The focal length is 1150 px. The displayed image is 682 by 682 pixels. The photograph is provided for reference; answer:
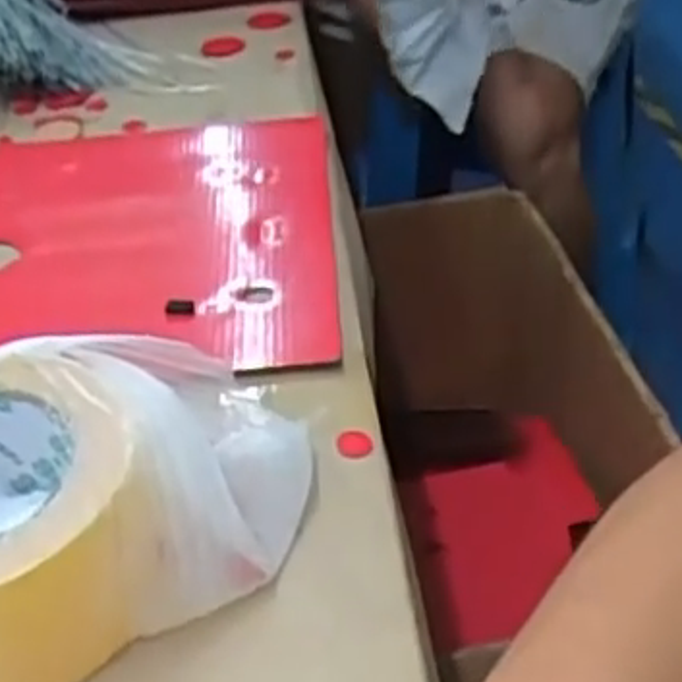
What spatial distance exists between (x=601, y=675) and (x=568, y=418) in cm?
105.6

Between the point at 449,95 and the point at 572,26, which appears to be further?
the point at 572,26

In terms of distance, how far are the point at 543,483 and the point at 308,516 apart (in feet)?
1.960

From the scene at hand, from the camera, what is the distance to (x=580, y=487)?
0.972 meters

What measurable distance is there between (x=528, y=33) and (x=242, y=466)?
955mm

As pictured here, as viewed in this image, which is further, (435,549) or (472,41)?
(472,41)

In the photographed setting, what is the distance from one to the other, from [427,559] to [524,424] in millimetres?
222

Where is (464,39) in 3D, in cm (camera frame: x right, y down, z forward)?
(12.6, -30.7, 117.9)

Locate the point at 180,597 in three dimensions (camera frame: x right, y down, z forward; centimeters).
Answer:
(-5.2, 8.3, 37.0)

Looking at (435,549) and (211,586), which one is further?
(435,549)

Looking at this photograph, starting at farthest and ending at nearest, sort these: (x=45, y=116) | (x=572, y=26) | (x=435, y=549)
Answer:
(x=572, y=26)
(x=435, y=549)
(x=45, y=116)

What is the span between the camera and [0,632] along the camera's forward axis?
34.0 cm

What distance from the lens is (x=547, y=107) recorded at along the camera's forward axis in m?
1.184

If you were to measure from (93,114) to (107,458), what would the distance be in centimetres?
37.7

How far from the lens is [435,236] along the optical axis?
1150 mm

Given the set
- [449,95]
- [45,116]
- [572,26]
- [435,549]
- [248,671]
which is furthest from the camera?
[572,26]

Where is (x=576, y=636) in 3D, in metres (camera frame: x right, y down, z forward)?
(0.057, 0.072, 0.281)

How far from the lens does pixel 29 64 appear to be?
2.304 feet

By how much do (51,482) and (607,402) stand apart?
3.241 feet

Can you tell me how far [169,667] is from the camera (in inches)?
14.20

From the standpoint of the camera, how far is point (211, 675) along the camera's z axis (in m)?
0.357

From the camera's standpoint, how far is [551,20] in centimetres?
124.7

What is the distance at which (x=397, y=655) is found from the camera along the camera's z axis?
0.359m
